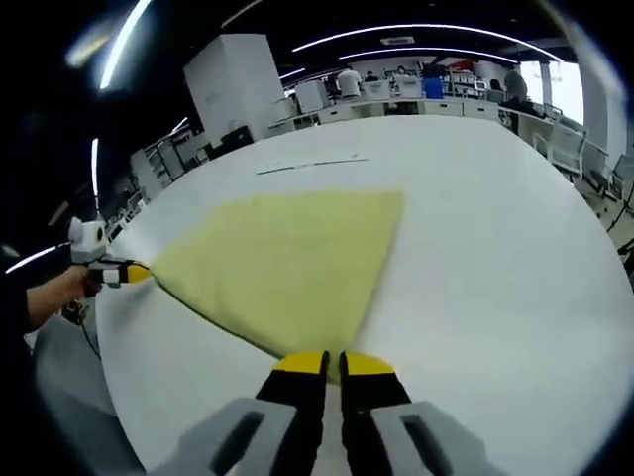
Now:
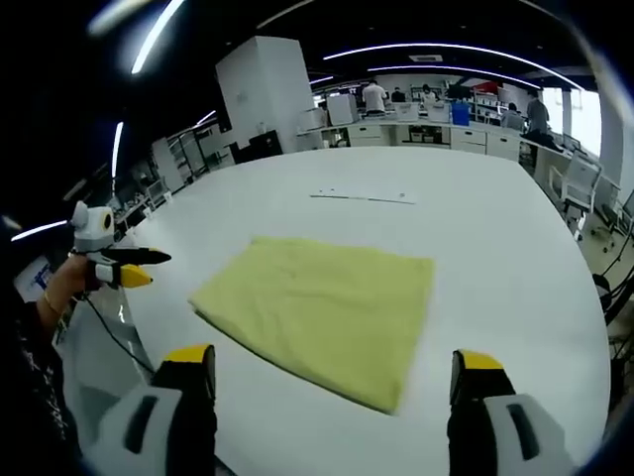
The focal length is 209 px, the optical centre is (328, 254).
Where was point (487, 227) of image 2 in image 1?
[462, 172]
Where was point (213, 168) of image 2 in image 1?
[190, 170]
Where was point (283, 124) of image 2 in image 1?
[254, 119]
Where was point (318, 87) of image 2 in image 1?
[290, 81]
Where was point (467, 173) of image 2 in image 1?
[436, 129]
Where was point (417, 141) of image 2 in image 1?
hidden
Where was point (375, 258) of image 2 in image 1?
[306, 220]
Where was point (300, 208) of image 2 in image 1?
[245, 187]
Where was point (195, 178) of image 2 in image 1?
[172, 181]
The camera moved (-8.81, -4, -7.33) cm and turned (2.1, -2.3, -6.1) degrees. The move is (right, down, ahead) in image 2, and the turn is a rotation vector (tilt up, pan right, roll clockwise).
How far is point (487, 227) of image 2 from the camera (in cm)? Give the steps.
In image 1: (462, 172)
Lens distortion: too large to triangulate
Depth ≈ 32.6 cm
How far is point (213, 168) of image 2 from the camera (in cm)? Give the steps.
In image 1: (190, 170)
Lens distortion: too large to triangulate
Depth ≈ 528.7 cm
